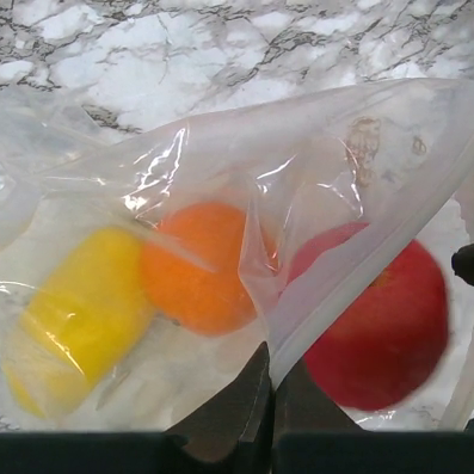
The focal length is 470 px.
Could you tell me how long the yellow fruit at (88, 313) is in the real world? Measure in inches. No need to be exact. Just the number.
4
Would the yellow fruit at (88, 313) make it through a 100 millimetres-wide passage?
yep
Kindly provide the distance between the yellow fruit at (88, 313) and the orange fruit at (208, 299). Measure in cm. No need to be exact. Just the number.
7
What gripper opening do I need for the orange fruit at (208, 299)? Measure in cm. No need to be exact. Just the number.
5
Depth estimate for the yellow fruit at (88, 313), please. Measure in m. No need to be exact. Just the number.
0.26
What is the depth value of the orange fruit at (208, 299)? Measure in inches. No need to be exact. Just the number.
10
